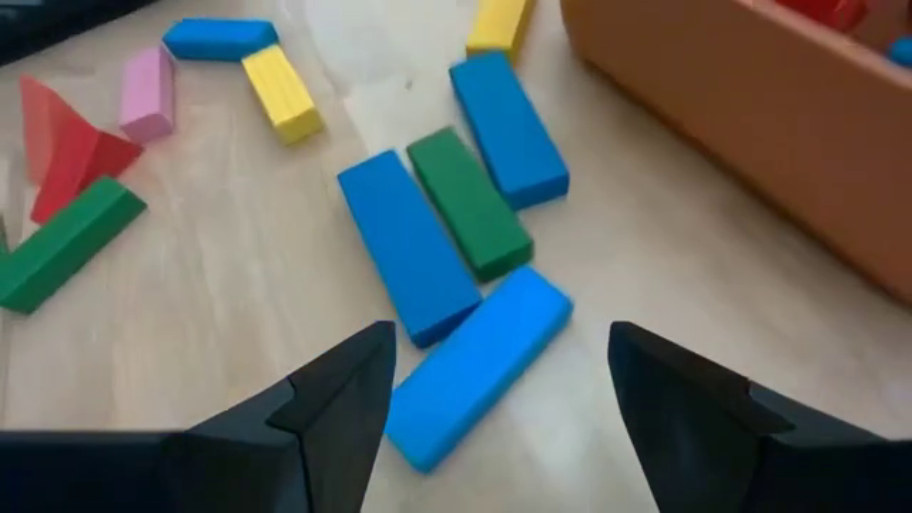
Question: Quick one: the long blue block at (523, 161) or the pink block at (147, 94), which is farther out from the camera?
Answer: pink block

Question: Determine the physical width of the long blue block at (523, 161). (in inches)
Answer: 1.2

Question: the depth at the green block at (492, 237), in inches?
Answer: 7.0

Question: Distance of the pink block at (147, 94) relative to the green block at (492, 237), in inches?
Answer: 9.3

